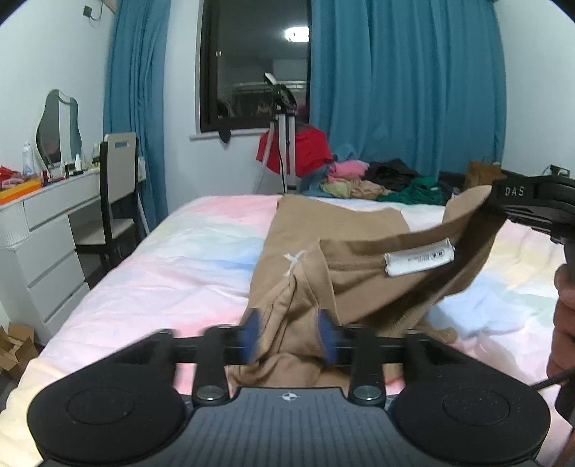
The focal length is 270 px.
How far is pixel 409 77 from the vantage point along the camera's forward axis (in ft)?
4.80

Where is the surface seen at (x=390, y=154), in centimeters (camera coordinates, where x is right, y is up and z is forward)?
(70.8, 67.3, 171.7)

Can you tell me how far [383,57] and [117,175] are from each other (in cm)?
181.6

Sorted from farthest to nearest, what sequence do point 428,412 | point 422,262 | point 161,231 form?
point 161,231, point 422,262, point 428,412

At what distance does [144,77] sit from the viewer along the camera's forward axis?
1.45 metres

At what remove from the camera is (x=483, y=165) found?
1.47m

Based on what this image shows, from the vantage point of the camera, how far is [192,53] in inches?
59.07

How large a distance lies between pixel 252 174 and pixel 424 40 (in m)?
1.67

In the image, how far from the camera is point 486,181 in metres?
1.48

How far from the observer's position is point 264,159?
54.48 inches

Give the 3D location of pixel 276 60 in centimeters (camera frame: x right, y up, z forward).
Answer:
(-9.4, 139.4, 161.7)

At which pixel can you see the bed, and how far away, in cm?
(173,259), 44.5 cm

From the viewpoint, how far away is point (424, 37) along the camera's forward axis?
1.29 metres

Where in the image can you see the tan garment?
(334, 230)

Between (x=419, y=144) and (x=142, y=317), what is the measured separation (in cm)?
195.4

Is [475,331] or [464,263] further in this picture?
[475,331]

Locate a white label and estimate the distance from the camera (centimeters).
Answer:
(419, 259), 20.3 centimeters

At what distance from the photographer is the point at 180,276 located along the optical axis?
1.293 ft

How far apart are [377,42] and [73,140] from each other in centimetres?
213.9

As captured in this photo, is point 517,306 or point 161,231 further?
point 161,231
